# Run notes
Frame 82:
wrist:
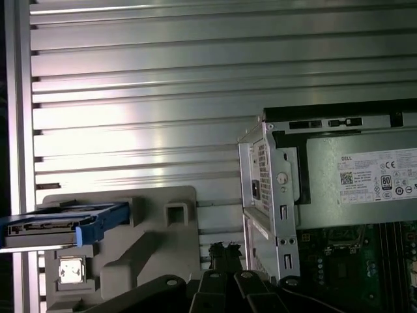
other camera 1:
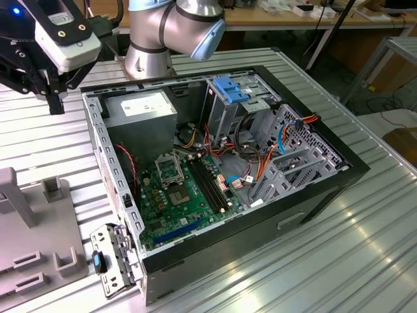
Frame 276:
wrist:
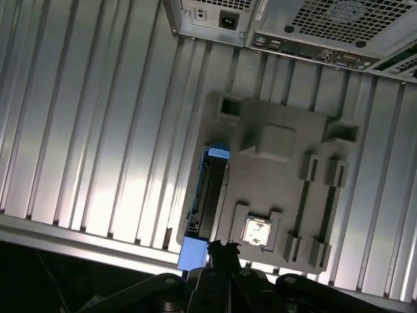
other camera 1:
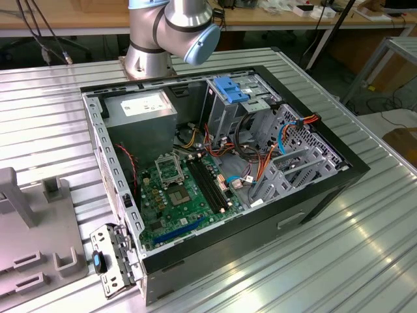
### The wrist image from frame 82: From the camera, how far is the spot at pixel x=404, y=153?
It's 218 mm away.

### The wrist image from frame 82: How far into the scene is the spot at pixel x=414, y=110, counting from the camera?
I'd say 210 mm.

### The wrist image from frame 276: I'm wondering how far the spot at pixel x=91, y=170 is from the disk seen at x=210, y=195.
Straight line: 227 mm.

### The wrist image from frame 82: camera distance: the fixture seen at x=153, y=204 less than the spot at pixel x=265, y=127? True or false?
false

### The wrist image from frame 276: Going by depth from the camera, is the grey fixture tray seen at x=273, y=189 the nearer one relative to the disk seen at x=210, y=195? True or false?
false

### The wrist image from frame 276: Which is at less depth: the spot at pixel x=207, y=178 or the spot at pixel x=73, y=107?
That's the spot at pixel x=207, y=178.

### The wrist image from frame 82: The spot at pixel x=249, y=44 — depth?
Depth: 382 mm.

